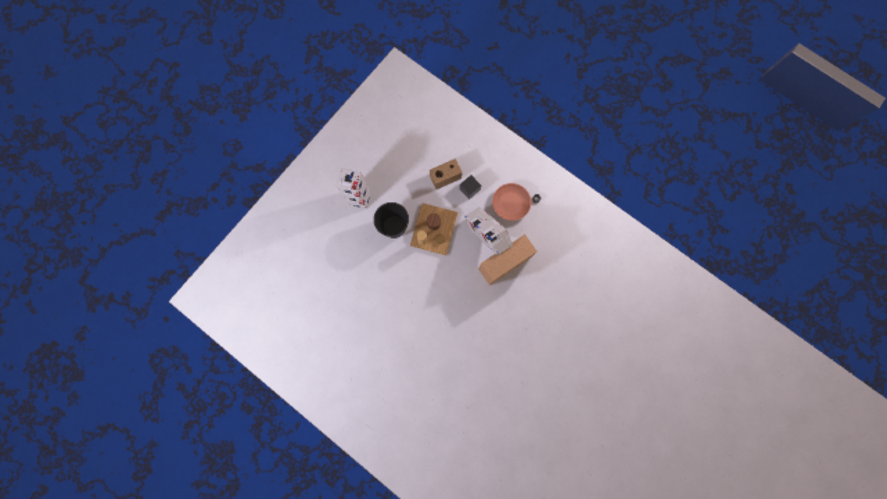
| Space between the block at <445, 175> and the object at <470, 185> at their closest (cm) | 1.6 |
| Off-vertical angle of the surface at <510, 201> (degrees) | 89 |
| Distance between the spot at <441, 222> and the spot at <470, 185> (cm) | 11.5 |
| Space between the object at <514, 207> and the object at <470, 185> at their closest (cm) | 3.5 |
